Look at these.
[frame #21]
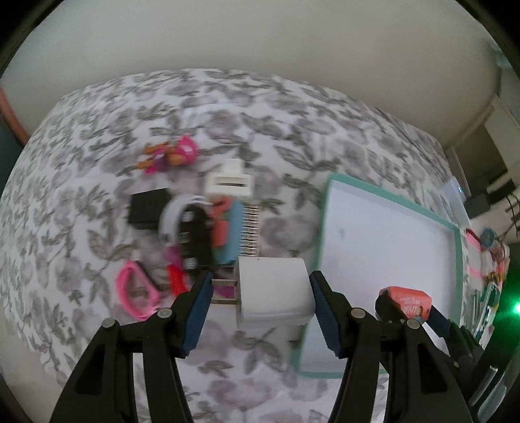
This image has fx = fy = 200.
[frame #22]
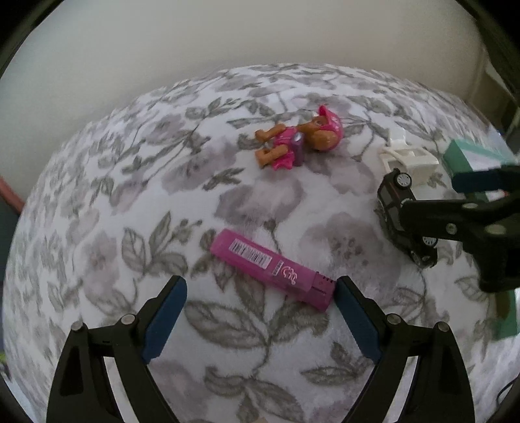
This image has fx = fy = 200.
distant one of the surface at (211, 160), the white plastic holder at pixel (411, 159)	The surface at (211, 160).
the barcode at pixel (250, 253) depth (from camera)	119 mm.
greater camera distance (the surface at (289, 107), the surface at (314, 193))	The surface at (289, 107).
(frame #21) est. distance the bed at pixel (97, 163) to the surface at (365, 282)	436 mm.
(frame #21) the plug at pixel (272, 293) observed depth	101 mm.
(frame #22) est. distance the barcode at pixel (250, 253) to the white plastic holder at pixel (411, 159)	146 mm.
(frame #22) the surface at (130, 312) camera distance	116 mm.
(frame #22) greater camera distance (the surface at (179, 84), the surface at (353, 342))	The surface at (179, 84).
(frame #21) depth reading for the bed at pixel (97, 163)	241 mm.
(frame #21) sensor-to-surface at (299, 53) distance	313 mm.
